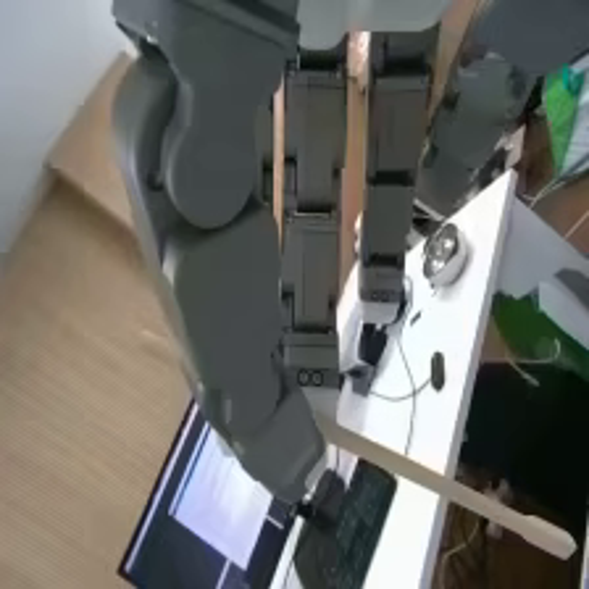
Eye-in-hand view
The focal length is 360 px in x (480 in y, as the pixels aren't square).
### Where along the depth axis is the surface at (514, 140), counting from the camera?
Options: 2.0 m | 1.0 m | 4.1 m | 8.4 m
2.0 m

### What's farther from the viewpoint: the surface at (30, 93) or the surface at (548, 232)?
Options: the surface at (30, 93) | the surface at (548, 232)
the surface at (30, 93)

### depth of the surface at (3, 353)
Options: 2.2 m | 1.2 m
2.2 m

